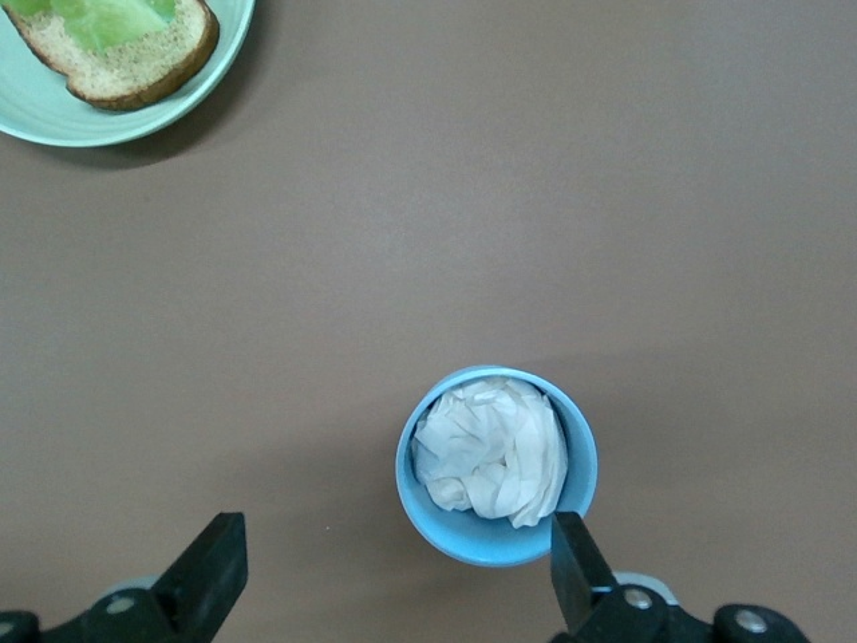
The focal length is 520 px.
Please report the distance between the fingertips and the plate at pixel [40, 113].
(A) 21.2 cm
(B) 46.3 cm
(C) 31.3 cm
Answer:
C
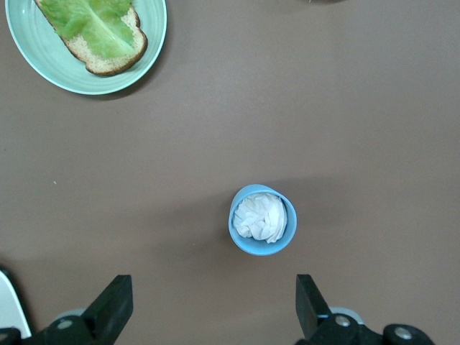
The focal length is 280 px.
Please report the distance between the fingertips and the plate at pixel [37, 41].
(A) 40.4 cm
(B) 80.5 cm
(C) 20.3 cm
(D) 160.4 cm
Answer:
A
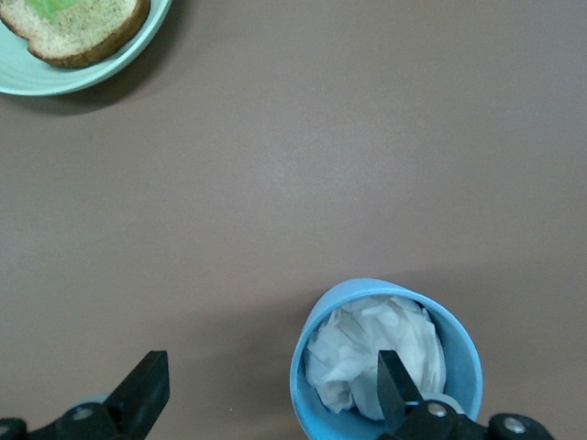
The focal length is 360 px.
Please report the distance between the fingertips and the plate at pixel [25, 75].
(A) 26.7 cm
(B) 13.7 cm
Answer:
A
